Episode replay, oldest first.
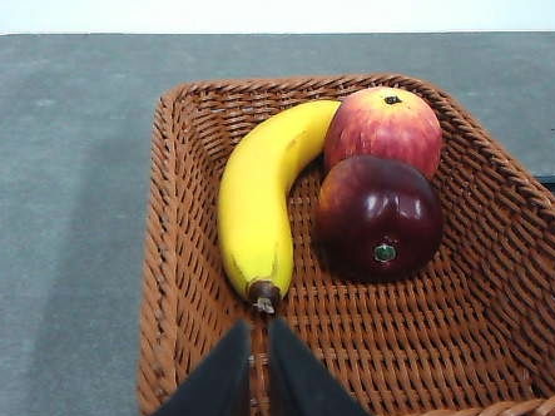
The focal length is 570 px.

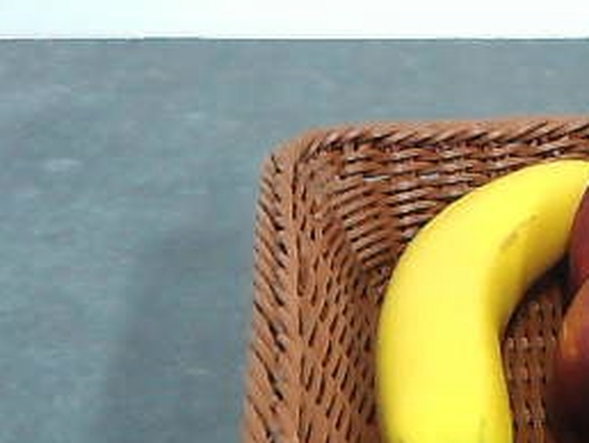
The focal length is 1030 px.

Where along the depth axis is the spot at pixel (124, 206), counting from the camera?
499 mm.
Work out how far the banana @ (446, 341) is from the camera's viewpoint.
286 mm.
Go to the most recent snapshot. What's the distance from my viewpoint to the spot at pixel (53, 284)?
435 mm.
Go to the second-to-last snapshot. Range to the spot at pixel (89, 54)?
624 mm.
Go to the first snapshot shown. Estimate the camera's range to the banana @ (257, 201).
291 mm.
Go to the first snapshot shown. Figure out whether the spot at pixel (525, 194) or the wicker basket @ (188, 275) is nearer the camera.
The wicker basket @ (188, 275).
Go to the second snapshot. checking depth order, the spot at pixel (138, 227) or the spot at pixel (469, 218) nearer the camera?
The spot at pixel (469, 218).
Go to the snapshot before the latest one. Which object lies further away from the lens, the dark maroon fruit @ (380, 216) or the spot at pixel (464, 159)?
The spot at pixel (464, 159).
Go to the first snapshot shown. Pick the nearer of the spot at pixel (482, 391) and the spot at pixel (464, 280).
The spot at pixel (482, 391).
